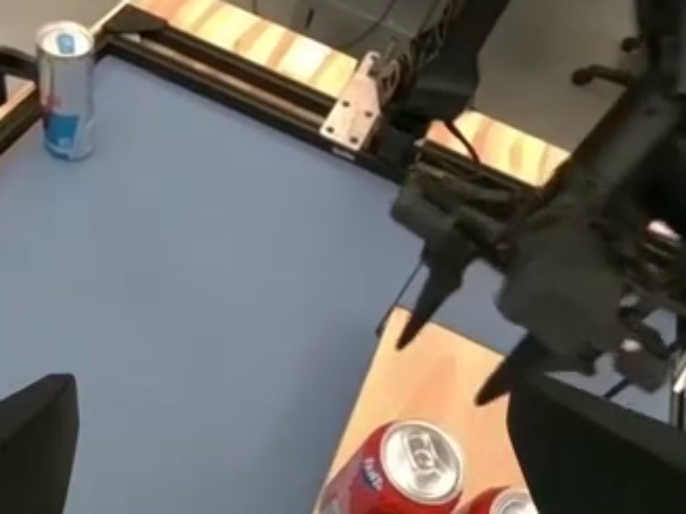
In terms of distance from the camera, does pixel (166, 97) exceed pixel (72, 197)?
1) Yes 2) No
Answer: 1
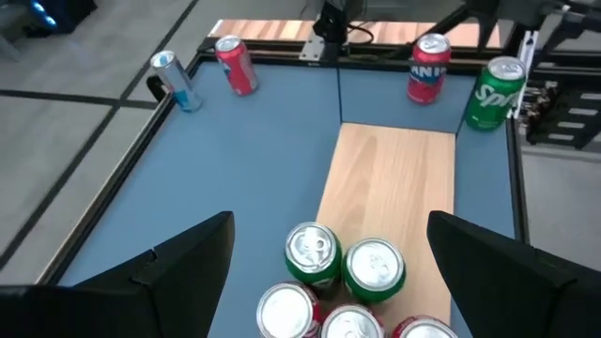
In terms of distance from the camera, does pixel (474, 80) exceed pixel (71, 107)?
1) No 2) Yes
Answer: 1
